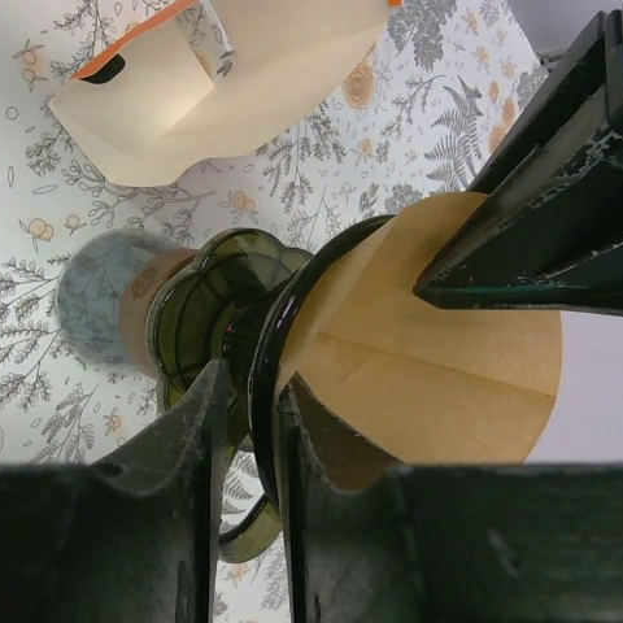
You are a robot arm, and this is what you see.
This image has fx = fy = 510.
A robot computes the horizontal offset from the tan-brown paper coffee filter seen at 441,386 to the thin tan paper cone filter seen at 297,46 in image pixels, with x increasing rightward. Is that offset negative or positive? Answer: Negative
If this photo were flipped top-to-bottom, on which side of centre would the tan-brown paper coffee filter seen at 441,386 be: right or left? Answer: Right
